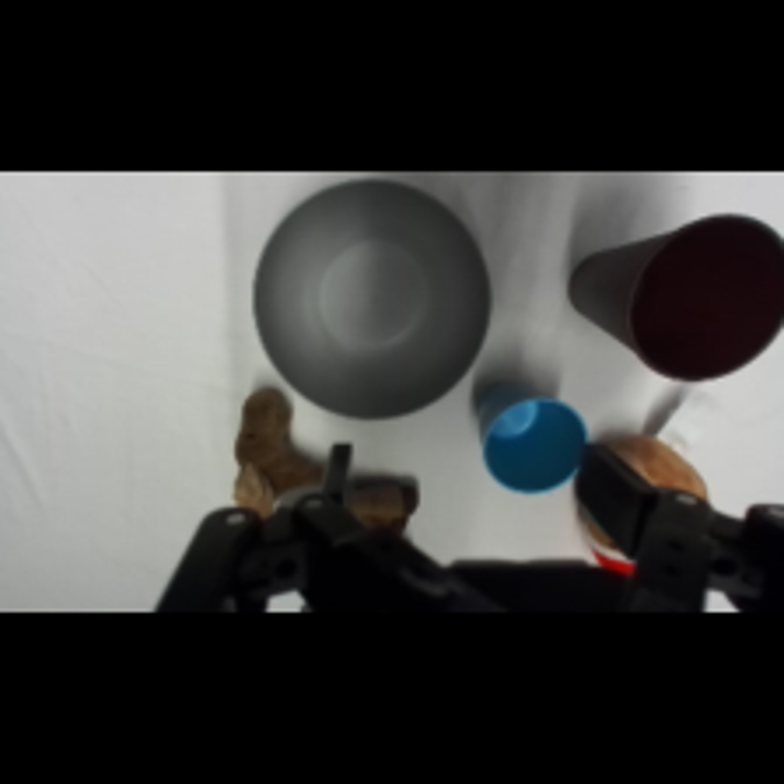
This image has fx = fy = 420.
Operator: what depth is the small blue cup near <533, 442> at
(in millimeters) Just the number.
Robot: 379
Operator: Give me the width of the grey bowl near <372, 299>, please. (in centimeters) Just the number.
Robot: 17.4
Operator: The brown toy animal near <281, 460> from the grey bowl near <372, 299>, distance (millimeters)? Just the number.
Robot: 163
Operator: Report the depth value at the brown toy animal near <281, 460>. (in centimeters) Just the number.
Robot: 37.6
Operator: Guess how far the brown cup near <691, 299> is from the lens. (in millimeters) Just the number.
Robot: 302
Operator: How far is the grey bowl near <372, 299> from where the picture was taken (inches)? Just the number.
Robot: 14.3
